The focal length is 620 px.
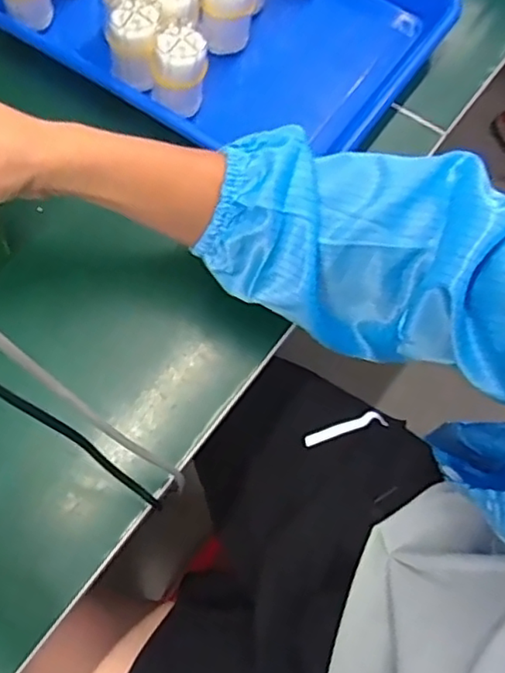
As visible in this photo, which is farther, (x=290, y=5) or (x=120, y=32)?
(x=290, y=5)

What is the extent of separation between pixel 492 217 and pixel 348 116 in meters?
0.279

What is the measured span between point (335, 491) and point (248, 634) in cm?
15.1

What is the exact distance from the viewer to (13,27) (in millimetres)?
484

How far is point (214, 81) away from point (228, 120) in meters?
0.036

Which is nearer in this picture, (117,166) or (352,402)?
(117,166)

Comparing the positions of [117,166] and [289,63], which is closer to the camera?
[117,166]

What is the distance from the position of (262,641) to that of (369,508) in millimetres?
146

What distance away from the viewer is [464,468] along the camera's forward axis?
57.5 cm

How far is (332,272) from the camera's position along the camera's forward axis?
0.393m

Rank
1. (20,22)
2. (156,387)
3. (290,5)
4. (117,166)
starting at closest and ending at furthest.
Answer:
(117,166), (156,387), (20,22), (290,5)

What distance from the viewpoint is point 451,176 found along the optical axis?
0.388 m

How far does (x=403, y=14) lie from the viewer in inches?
23.10

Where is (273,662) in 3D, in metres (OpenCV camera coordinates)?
(0.014, 0.272, 0.507)

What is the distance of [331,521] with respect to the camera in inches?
21.39

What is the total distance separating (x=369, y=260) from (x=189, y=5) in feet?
0.810

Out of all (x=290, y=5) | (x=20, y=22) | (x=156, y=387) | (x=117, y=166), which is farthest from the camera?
(x=290, y=5)

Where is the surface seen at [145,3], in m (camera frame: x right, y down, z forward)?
(-0.083, -0.243, 0.463)

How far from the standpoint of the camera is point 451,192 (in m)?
0.384

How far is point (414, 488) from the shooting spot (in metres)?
0.541

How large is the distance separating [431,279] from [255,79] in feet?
1.060

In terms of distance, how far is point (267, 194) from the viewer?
36.3 cm

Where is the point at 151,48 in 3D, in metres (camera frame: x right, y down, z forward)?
(-0.078, -0.207, 0.454)
